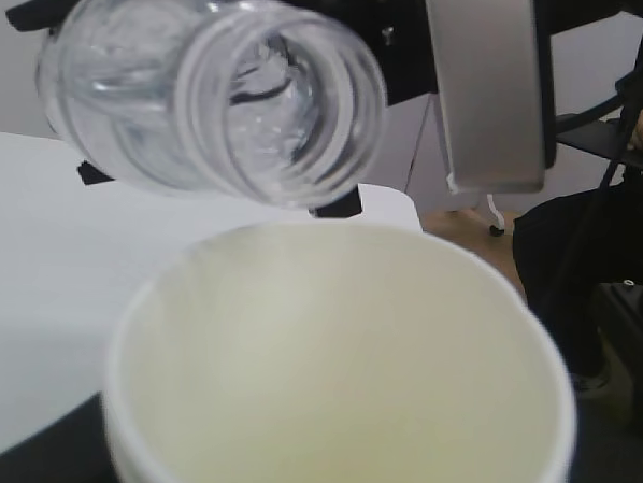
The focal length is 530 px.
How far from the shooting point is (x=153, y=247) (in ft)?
1.248

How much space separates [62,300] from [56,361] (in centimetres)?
5.2

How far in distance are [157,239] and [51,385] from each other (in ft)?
0.478

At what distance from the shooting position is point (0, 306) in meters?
0.307

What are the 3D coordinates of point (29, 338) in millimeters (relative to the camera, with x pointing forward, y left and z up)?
(289, 158, -52)

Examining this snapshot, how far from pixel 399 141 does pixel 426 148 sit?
157 mm

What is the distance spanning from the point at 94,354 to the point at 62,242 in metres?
0.118

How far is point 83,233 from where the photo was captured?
0.382 metres

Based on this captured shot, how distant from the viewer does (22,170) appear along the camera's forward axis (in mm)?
452

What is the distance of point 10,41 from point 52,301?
0.577 meters

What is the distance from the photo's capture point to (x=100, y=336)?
0.978 ft

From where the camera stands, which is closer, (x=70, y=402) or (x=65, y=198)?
(x=70, y=402)

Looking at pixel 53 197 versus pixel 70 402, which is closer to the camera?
pixel 70 402

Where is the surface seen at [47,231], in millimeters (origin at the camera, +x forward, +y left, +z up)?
(378, 195, 7)

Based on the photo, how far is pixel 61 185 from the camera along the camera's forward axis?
17.31 inches

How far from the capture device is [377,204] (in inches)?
19.46

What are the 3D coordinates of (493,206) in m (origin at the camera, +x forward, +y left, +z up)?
(2.596, -0.837, 0.174)

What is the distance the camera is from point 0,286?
321 millimetres

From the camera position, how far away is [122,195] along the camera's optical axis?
0.440 meters

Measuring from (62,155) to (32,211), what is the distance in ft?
0.365
